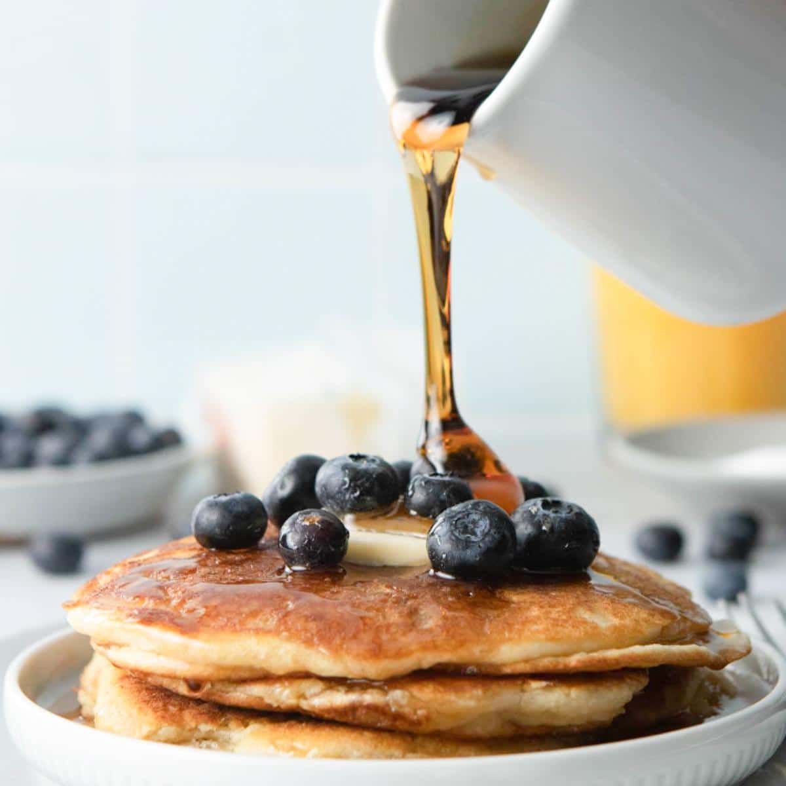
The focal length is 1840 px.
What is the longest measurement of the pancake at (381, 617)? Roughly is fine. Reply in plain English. The physical length of the pancake at (381, 617) comes to roughly 12 cm.
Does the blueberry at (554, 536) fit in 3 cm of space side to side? yep
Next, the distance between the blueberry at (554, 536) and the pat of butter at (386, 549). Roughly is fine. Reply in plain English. The distance from the blueberry at (554, 536) to the pat of butter at (386, 549) is 3 cm.
